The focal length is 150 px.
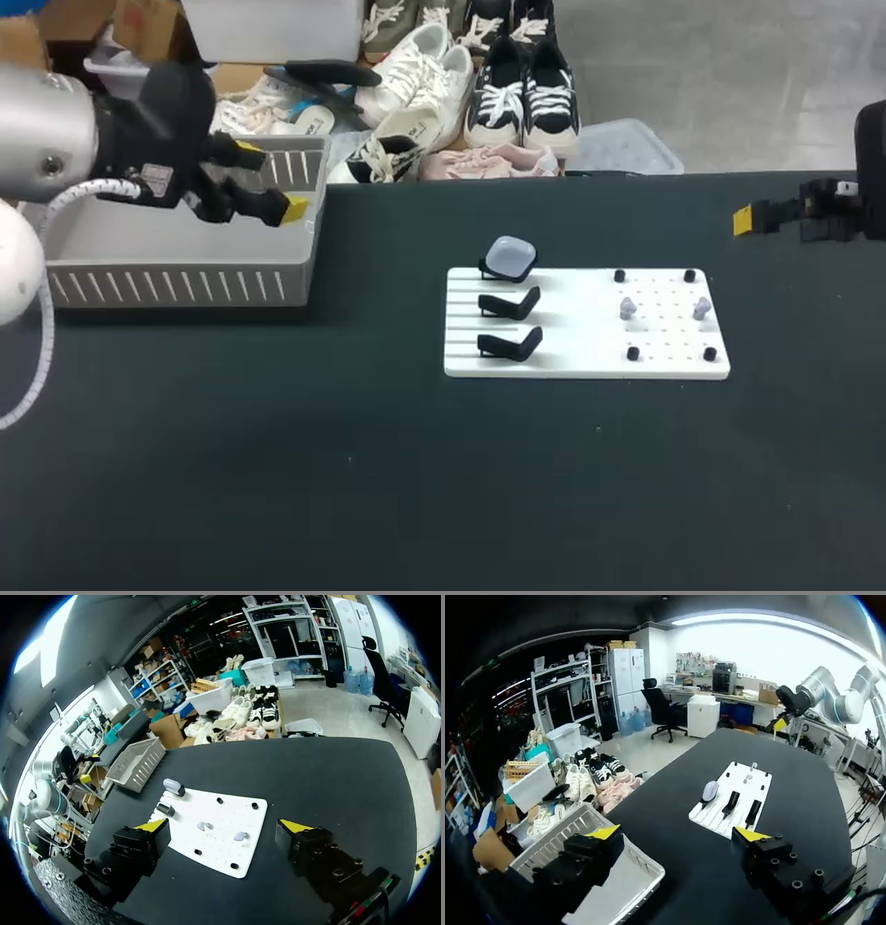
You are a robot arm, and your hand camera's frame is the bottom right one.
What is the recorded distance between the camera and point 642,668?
10.408ft

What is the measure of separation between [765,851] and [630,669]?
12.045ft

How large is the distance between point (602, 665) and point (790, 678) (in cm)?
381.1

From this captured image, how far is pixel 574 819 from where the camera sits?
0.290 metres

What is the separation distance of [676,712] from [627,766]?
127.6cm

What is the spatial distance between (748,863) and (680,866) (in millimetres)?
237

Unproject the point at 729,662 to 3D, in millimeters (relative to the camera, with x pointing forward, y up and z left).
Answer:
(2329, 1909, -1173)

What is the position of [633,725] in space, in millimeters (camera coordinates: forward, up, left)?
(3093, 711, 660)

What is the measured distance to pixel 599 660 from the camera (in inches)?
106.60

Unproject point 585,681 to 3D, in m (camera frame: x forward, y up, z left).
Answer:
(2.643, 1.685, 1.718)

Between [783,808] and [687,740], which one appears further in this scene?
[687,740]

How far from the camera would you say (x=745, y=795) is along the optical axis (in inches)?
14.93

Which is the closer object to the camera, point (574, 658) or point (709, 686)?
point (574, 658)

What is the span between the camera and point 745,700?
2218 millimetres

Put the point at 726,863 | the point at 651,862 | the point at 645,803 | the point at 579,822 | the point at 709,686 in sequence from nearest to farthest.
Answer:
1. the point at 651,862
2. the point at 726,863
3. the point at 579,822
4. the point at 645,803
5. the point at 709,686

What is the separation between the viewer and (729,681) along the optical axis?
2376mm

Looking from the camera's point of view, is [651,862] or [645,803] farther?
[645,803]

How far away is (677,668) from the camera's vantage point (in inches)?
135.51

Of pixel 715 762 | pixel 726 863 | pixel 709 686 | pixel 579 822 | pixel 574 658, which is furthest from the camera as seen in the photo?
pixel 709 686

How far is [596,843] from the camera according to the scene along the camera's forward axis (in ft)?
0.230

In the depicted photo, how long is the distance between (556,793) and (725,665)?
3085mm

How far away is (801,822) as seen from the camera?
0.264m

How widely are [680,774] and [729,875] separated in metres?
0.352
